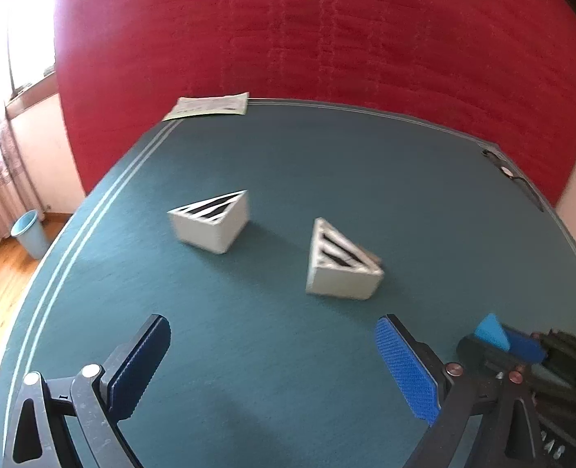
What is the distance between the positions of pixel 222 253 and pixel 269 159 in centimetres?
14.5

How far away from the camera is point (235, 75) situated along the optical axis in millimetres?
444

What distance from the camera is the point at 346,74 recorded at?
0.435 m

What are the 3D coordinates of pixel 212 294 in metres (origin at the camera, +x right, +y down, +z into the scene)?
(-0.049, 0.040, 0.157)

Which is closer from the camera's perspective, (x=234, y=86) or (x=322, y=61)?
(x=322, y=61)

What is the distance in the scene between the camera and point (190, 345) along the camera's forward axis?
0.429ft

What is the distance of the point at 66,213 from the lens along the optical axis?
118.3 cm

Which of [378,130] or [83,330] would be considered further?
[378,130]

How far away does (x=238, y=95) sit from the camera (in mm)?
447

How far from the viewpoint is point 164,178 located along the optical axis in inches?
9.85

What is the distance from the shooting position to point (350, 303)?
158 millimetres

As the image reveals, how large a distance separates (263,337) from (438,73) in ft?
1.968

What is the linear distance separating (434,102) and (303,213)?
48.3cm

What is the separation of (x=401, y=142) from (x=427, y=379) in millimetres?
370

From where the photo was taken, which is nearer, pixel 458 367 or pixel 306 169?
pixel 458 367

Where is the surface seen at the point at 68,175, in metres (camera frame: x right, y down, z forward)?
(-1.247, -0.354, 1.008)

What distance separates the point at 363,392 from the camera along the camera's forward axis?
0.117 m

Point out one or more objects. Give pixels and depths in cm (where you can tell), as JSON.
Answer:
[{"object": "blue bin", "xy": [28, 234]}, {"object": "paper sheet", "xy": [210, 105], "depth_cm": 40.8}]
